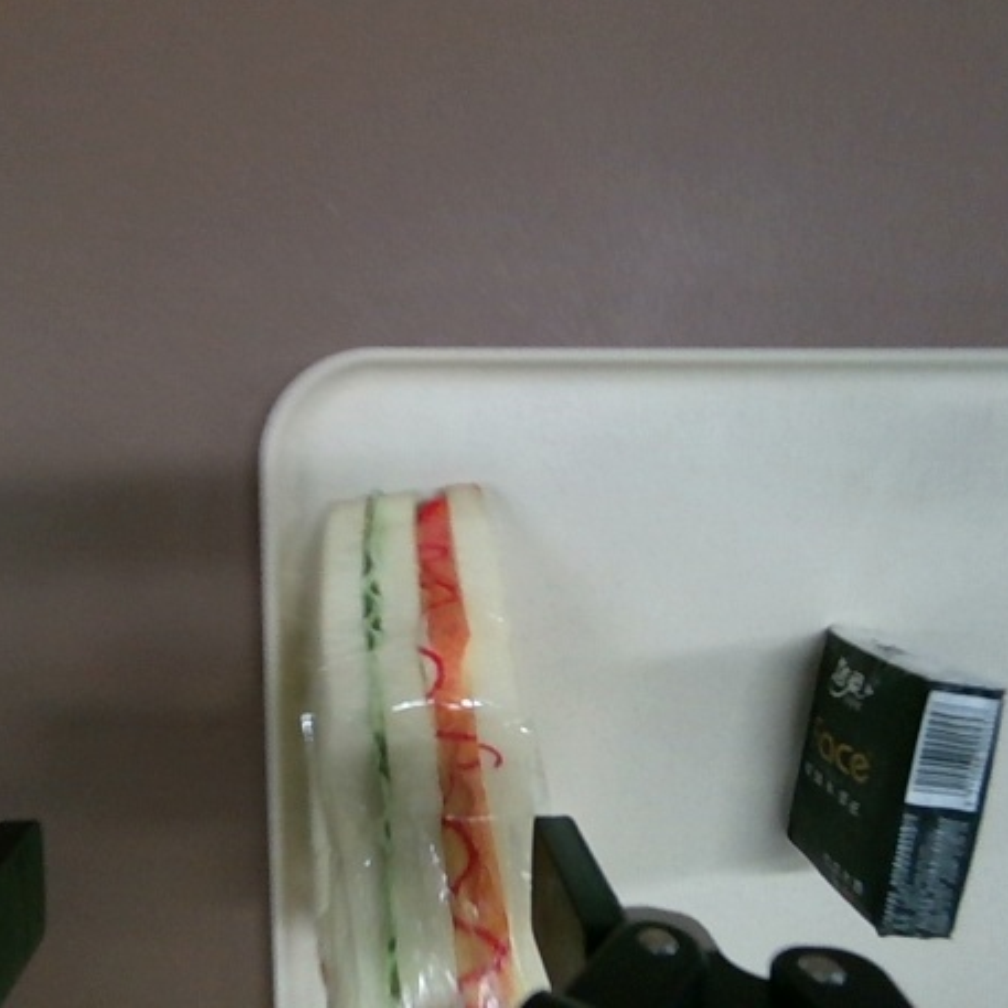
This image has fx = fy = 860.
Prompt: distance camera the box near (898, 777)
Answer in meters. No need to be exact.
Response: 0.24 m

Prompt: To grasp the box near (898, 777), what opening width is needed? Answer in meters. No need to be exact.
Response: 0.06 m

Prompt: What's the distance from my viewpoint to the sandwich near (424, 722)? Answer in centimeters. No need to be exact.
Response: 22 cm

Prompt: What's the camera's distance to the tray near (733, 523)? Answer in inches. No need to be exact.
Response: 11 in

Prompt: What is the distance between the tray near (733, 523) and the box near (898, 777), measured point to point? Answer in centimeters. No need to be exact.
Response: 9 cm

